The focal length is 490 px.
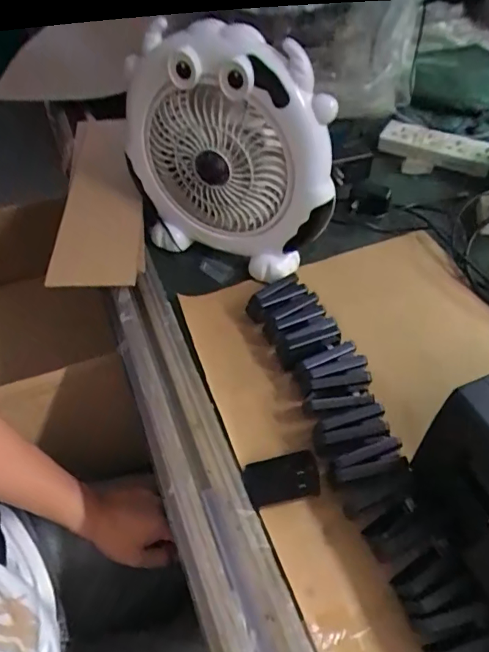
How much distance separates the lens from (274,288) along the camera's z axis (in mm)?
570

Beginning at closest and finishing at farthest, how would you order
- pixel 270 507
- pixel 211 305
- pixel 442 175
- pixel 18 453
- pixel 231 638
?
pixel 231 638 → pixel 270 507 → pixel 18 453 → pixel 211 305 → pixel 442 175

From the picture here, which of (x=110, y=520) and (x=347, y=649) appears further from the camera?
(x=110, y=520)

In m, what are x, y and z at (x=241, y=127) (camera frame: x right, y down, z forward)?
(-0.003, -0.229, 0.560)

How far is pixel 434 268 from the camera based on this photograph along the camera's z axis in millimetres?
613

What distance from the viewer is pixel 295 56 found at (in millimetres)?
452

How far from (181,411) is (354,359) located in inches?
7.39

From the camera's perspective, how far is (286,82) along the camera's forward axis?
0.460 meters

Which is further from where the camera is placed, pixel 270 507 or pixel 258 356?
pixel 258 356

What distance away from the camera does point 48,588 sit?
506 millimetres

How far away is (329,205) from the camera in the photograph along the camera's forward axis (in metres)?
0.528

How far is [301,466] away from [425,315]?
287 millimetres

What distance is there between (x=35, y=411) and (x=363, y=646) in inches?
18.32

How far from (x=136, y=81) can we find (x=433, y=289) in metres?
0.427

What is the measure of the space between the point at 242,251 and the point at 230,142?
5.38 inches

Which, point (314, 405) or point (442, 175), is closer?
point (314, 405)

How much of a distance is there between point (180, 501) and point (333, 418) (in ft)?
0.518

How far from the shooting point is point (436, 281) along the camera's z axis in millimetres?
610

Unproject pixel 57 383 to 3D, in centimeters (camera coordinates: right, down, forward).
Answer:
(-24.0, 7.4, 62.5)

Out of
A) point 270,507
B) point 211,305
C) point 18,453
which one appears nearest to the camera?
point 270,507

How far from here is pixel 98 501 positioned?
0.541 metres

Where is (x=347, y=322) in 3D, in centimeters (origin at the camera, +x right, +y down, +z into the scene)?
(14.7, -0.6, 69.1)

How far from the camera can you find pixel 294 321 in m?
0.530
